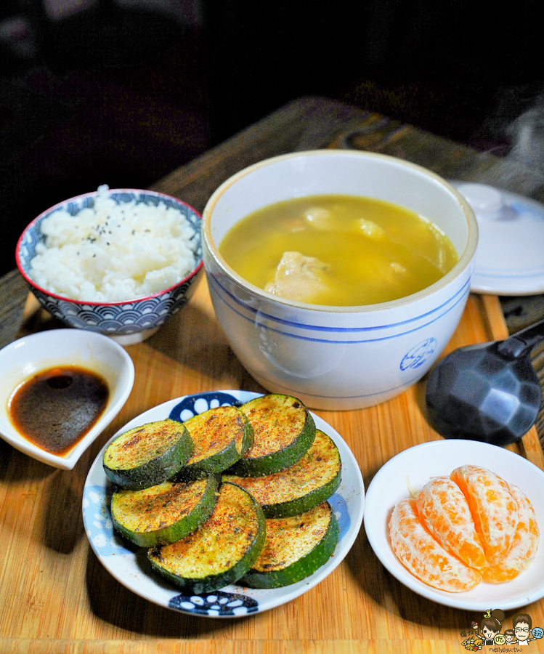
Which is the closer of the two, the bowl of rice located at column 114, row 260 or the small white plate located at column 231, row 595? Going with the small white plate.
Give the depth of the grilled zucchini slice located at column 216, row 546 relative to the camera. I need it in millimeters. Close to 498 mm.
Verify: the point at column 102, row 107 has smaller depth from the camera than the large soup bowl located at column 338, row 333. no
